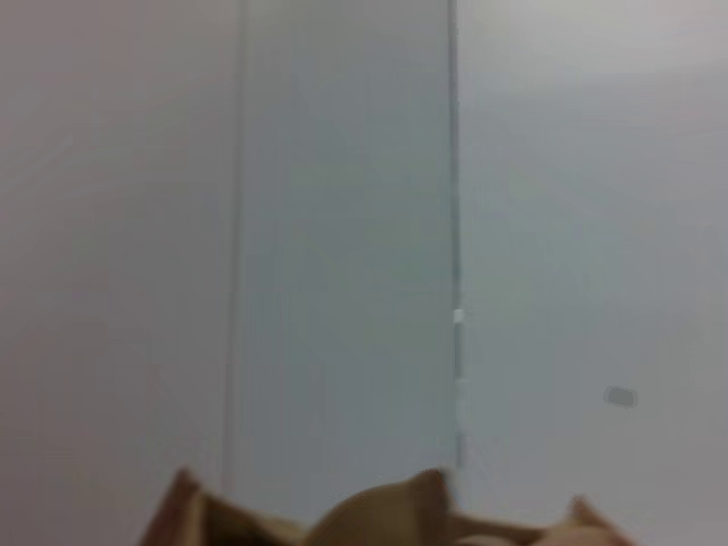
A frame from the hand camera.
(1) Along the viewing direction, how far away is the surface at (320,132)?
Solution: Roughly 74.8 centimeters
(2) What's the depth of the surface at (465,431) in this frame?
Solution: Roughly 90.1 centimeters
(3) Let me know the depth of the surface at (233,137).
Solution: Roughly 63.8 centimeters
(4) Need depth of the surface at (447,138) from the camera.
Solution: Roughly 98.5 centimeters
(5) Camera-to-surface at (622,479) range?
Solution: Roughly 79.7 centimeters
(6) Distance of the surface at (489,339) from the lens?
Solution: Roughly 90.5 centimeters
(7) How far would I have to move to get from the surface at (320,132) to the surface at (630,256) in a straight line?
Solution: Roughly 39.9 centimeters
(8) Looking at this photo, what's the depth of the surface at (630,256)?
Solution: Roughly 83.4 centimeters
